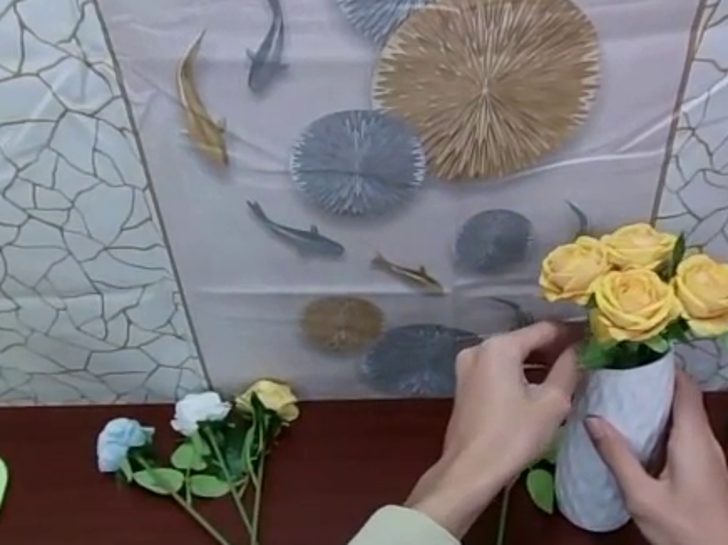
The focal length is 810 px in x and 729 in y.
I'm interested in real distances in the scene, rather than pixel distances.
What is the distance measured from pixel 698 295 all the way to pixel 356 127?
10.19 inches

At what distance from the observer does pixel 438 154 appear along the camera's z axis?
1.913 feet

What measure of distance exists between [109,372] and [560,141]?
0.485m

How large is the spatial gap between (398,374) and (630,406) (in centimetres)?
26.2

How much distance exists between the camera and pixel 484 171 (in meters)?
0.591

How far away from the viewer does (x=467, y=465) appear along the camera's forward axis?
48.7 cm

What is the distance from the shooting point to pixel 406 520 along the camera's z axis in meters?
0.464

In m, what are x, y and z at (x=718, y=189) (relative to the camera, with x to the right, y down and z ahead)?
(0.271, -0.070, 0.623)

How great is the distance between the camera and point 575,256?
53.7 cm

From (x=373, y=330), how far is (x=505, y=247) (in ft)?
0.512

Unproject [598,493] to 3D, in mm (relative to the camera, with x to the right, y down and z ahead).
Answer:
(180, 189, 617)

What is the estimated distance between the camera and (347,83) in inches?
21.56

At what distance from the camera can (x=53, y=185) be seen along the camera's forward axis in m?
0.634

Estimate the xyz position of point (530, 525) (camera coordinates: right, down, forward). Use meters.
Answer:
(0.137, 0.230, 0.655)

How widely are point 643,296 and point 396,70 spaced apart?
228 mm

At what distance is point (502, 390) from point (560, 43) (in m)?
0.251

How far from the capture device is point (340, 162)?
1.952 feet

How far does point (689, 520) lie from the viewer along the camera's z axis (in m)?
0.525
